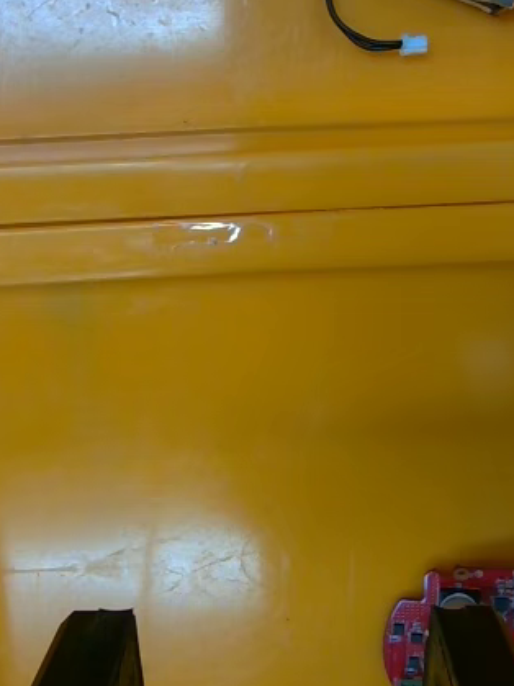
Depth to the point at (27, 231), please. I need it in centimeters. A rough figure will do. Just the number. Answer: 17
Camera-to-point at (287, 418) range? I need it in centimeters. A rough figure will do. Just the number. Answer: 25
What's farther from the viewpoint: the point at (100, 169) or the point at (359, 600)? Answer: point at (359, 600)
